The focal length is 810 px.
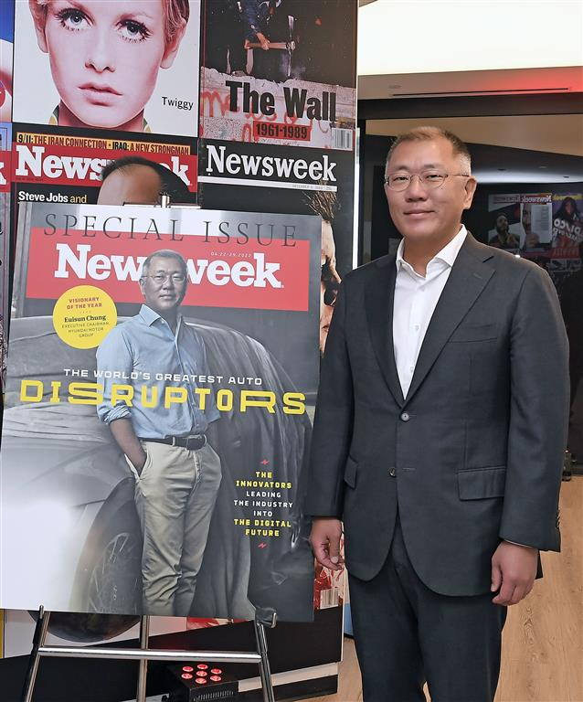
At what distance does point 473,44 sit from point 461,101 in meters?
0.60

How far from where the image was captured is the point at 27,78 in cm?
247

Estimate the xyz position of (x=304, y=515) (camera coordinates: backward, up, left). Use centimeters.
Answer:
(-201, -41, -3)

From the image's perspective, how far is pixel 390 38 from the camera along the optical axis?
462 centimetres

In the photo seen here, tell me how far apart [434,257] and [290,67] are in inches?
40.5

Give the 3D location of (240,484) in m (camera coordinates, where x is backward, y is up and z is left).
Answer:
(-2.03, -0.34, 0.13)

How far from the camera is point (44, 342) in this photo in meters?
2.04

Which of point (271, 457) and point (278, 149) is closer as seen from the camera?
point (271, 457)

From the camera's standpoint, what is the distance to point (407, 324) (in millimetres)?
1896

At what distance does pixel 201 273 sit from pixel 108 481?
0.57 m

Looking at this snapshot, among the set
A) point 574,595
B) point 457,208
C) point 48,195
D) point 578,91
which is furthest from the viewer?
point 578,91

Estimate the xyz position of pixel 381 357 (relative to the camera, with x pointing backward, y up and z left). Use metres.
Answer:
(-1.87, -0.02, -0.21)

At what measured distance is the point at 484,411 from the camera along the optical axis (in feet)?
5.82

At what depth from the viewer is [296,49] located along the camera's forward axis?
2.58 meters

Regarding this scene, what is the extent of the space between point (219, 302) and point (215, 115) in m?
0.81

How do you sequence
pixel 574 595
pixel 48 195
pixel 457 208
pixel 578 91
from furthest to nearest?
1. pixel 578 91
2. pixel 574 595
3. pixel 48 195
4. pixel 457 208

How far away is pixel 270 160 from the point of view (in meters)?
2.60

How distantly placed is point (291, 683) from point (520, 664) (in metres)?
0.99

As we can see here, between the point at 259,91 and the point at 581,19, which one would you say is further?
the point at 581,19

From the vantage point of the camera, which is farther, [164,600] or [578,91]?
[578,91]

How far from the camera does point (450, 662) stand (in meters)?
1.79

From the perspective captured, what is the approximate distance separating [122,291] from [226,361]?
0.32 metres

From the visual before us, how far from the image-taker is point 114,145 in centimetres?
252
